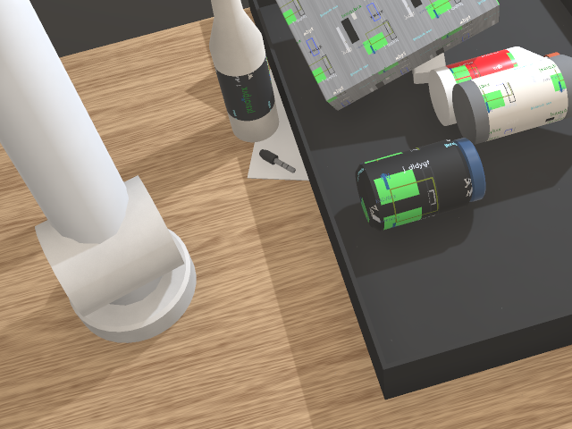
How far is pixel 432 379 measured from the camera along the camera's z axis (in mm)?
720

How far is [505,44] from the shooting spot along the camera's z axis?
973mm

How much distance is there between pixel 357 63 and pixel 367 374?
0.357 m

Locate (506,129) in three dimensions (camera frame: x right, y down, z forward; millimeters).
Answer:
(236, -92, 811)

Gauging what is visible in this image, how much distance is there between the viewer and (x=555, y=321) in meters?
0.682

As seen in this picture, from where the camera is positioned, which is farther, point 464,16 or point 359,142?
point 359,142

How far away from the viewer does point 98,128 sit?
98.4 centimetres

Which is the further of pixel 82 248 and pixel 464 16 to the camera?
pixel 464 16

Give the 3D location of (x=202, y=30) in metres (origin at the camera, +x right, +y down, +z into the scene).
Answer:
(-0.117, -0.258, 1.064)

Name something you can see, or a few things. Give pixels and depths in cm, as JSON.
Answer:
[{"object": "plug", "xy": [275, 160], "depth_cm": 90.3}, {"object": "bottle", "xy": [528, 96], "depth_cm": 79.7}, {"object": "jar", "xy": [420, 182], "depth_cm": 78.3}]

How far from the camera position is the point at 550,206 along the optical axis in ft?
2.718

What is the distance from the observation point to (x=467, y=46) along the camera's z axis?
0.978 meters

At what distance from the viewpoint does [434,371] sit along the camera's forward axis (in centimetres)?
70.5

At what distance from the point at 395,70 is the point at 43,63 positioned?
0.426 meters

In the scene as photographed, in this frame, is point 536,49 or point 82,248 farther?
point 536,49

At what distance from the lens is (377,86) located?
92.2 centimetres

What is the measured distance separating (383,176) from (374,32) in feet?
0.627

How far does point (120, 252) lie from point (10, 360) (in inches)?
7.97
